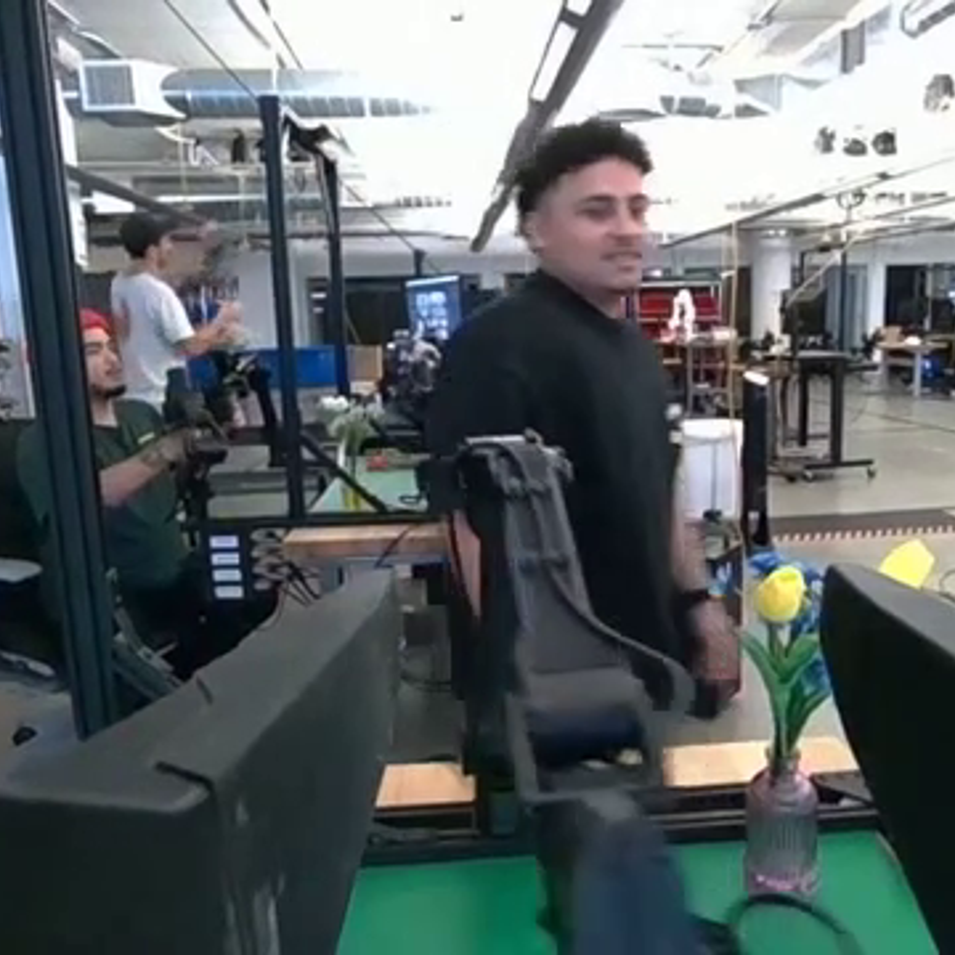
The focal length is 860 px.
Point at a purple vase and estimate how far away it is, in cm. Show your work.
Position in the image: (781, 858)
Endpoints: (746, 825), (815, 825)
Span in pixels = 815 - 746 = 69 px
Real span ≈ 5.8 cm
Distance = focal length × real span / span in pixels = 860 × 5.8 / 69 = 72.3 cm
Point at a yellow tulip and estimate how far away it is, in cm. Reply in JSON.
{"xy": [781, 592], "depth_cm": 65.0}
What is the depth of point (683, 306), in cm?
521.2
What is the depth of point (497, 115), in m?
4.952
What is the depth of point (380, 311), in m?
4.809
